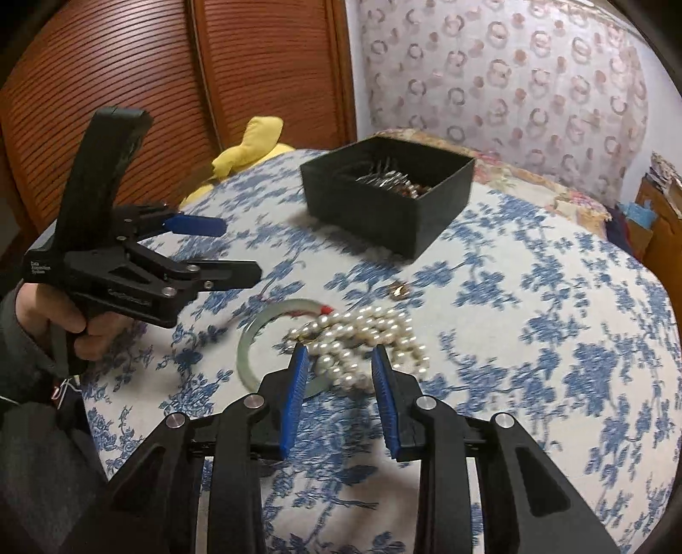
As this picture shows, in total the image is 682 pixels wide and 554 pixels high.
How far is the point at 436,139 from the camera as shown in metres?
1.208

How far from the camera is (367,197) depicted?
0.637 feet

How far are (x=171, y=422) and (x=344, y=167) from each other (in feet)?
0.915

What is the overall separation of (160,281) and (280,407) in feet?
0.287

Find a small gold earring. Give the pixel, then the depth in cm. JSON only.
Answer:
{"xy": [400, 291], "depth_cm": 18.6}

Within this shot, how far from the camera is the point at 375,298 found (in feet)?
0.603

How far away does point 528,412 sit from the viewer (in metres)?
0.111

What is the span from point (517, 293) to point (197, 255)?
301 mm

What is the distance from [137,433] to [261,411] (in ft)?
0.465

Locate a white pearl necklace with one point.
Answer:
(362,341)

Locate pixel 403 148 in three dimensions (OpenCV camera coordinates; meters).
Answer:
(0.074, -0.161, 0.268)

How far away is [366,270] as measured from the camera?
0.205 m

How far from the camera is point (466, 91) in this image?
1360 millimetres

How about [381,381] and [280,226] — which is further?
[280,226]

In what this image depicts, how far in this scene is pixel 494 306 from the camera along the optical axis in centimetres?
16.7

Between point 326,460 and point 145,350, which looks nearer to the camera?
point 326,460

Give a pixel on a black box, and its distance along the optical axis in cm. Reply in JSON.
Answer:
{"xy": [383, 209], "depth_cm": 19.1}

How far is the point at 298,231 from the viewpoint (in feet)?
0.827

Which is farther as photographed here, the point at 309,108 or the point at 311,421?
the point at 309,108

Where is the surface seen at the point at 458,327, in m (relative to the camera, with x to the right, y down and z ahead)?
(0.078, 0.026, 0.159)

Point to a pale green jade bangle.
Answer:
(249, 338)
